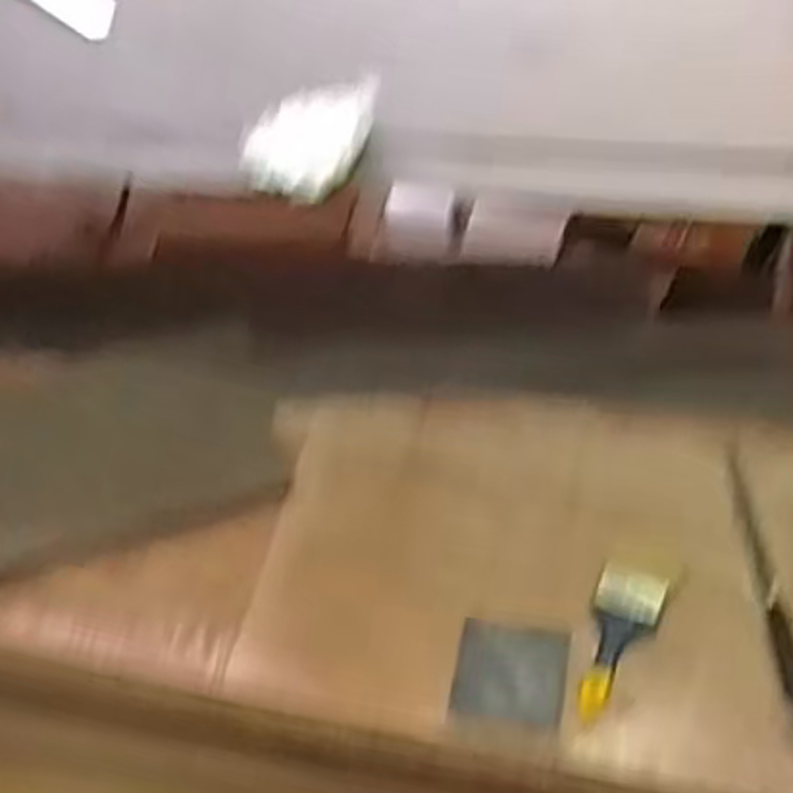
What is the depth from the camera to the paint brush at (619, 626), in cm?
114.0
